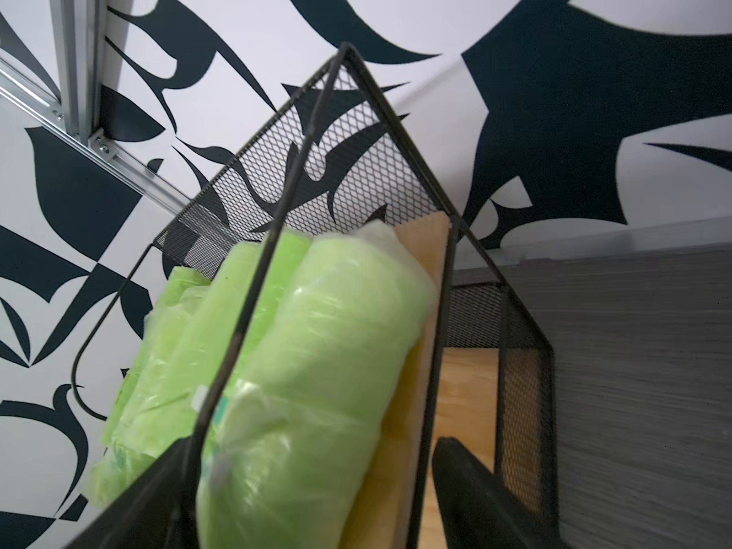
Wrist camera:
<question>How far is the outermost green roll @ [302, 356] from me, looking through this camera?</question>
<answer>About 4 in</answer>
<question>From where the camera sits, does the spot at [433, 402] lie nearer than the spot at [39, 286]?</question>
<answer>Yes</answer>
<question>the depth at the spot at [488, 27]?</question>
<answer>About 8 in</answer>
